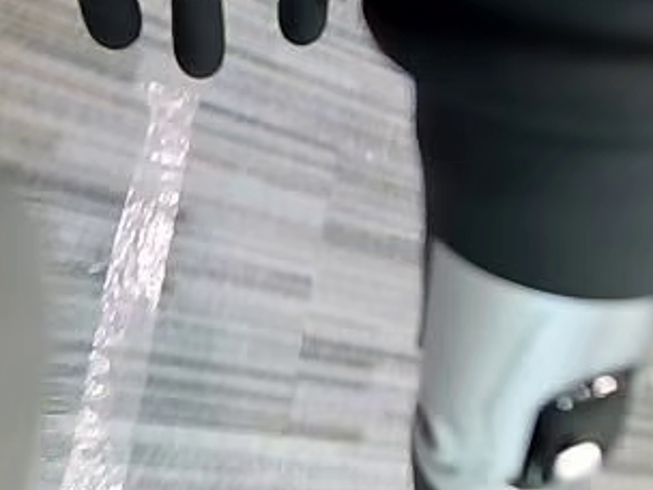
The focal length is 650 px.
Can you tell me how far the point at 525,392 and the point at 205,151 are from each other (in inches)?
22.58

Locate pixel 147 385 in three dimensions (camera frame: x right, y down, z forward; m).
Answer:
(-0.164, 0.127, 0.599)

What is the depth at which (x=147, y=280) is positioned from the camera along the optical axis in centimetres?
59.5

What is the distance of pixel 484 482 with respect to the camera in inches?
3.30

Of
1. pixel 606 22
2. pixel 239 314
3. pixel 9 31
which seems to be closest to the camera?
pixel 606 22

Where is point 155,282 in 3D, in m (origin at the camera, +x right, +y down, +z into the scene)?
(-0.159, 0.034, 0.601)

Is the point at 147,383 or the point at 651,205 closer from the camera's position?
the point at 651,205

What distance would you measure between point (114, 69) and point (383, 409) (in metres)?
0.455

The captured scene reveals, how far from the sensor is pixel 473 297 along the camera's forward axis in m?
0.073

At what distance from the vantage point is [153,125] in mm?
592

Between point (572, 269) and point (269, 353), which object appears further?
point (269, 353)

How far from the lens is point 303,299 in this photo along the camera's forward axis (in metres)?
0.686

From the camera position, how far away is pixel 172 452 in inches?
24.29

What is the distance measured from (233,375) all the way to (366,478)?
0.197m

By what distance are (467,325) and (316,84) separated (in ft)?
2.090

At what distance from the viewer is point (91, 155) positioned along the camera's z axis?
1.839 ft

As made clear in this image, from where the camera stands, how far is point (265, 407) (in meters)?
0.667

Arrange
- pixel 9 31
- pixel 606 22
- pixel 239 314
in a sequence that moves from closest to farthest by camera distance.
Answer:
pixel 606 22 < pixel 9 31 < pixel 239 314

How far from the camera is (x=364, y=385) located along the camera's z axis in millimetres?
728

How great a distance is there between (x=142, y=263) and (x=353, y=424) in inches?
11.41

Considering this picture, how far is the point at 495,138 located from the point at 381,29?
0.017 metres

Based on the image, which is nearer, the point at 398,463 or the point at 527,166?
the point at 527,166

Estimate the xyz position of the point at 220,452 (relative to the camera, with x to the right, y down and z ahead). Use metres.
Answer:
(-0.103, 0.196, 0.642)
